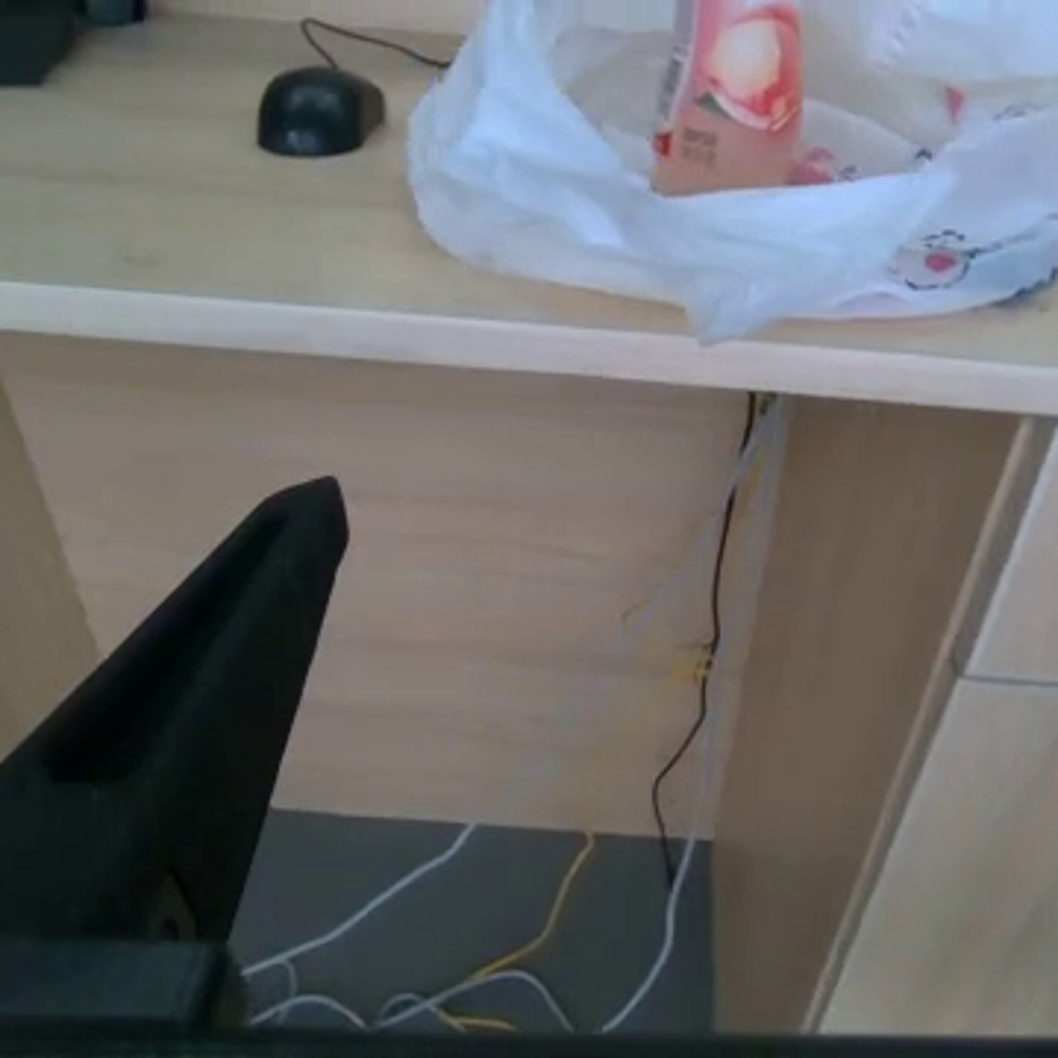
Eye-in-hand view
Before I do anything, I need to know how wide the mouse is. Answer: That'd be about 2.3 inches.
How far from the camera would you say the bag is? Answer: I'd estimate 12.1 inches.
